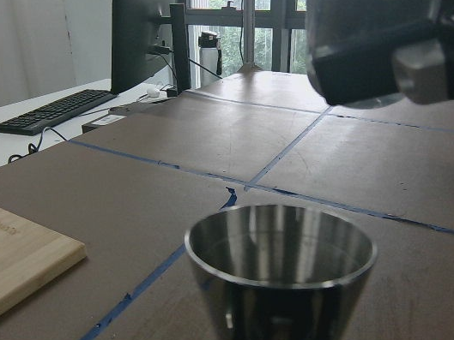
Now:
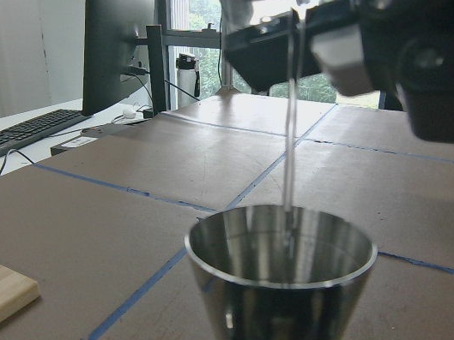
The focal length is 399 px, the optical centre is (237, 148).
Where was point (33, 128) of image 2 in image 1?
[63, 108]
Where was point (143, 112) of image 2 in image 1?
[167, 91]
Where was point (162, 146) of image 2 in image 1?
[189, 123]
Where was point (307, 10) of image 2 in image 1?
moved
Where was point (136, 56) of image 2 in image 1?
[160, 36]
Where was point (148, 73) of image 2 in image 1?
[171, 52]
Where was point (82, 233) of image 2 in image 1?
[120, 202]
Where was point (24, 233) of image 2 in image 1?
[67, 202]
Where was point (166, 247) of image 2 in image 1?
[198, 215]
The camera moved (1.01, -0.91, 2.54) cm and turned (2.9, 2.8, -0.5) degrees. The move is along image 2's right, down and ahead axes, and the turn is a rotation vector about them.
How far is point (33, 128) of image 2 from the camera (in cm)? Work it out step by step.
Same point in image 1: (63, 108)
Lens distortion: small
With the camera's turn undone = (63, 108) rotated by (-2.9, -2.8, 0.5) degrees = (40, 126)
Shift in x = 40 − 33 = 7 px, too small to triangulate
Depth ≈ 123.3 cm
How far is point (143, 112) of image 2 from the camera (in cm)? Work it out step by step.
Same point in image 1: (167, 91)
Lens distortion: small
With the camera's turn undone = (167, 91) rotated by (-2.9, -2.8, 0.5) degrees = (148, 110)
Shift in x = 148 − 143 = 5 px, too small to triangulate
Depth ≈ 144.0 cm
